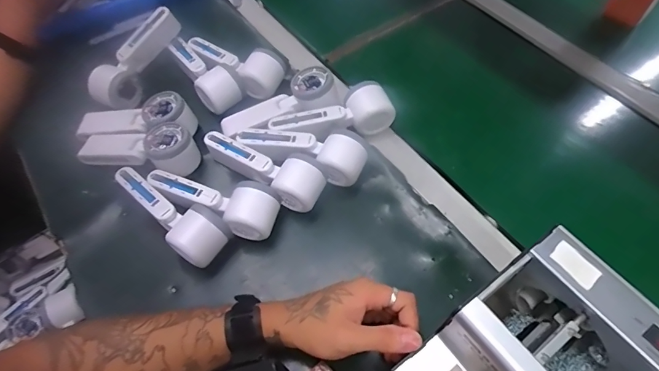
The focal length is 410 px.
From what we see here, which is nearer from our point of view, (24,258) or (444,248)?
(444,248)

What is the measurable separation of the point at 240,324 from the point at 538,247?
276mm

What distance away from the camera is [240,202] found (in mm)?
473

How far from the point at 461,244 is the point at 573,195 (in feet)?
1.455

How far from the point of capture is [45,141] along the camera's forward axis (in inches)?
21.67

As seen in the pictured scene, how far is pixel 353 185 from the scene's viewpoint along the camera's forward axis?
531 millimetres

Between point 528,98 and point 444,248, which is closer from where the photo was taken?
point 444,248

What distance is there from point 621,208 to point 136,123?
0.852 m

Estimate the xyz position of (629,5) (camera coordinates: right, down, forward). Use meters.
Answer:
(0.487, -0.293, 0.668)

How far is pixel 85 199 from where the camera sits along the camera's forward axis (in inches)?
21.07

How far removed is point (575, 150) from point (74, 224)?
0.675 metres

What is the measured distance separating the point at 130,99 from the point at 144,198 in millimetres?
202

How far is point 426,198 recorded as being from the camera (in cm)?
51.5

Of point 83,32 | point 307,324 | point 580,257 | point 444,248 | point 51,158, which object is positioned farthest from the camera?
point 83,32

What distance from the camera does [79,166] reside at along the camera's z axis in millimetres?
541

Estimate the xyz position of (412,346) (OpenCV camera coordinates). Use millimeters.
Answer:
(72, 140, 356)

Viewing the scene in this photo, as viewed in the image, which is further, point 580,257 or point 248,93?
point 248,93

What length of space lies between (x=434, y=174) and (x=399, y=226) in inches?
4.58

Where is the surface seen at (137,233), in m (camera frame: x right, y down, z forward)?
(-0.240, 0.059, 0.513)

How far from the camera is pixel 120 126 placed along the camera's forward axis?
56.5 cm

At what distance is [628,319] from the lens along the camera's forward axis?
30.0 cm

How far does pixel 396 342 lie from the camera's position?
356 mm

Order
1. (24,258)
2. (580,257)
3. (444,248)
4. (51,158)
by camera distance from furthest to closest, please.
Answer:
1. (24,258)
2. (51,158)
3. (444,248)
4. (580,257)
